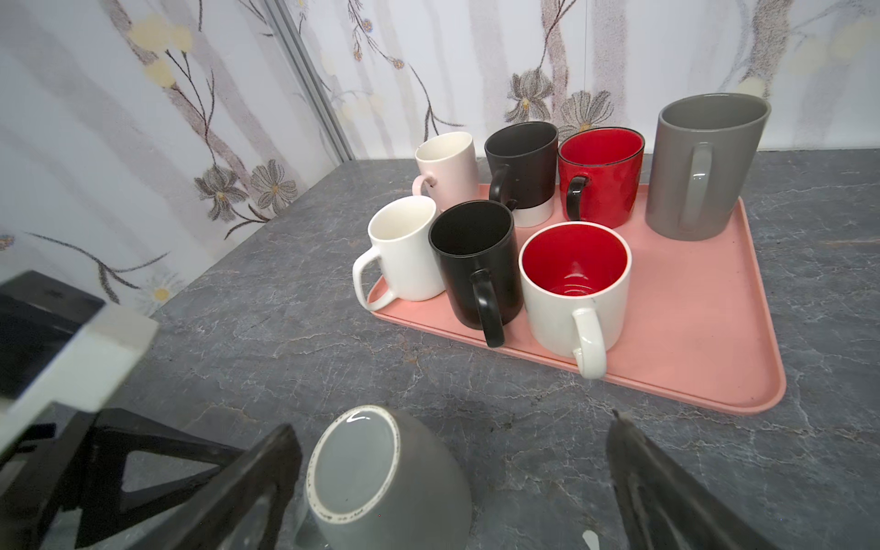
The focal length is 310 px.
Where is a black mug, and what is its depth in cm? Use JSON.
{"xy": [472, 237], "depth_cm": 32.8}
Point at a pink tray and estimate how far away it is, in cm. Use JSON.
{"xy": [695, 352], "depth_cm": 25.1}
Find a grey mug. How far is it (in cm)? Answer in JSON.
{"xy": [719, 157], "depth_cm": 27.0}
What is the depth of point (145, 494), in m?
0.186
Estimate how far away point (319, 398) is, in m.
0.316
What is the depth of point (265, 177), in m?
0.690
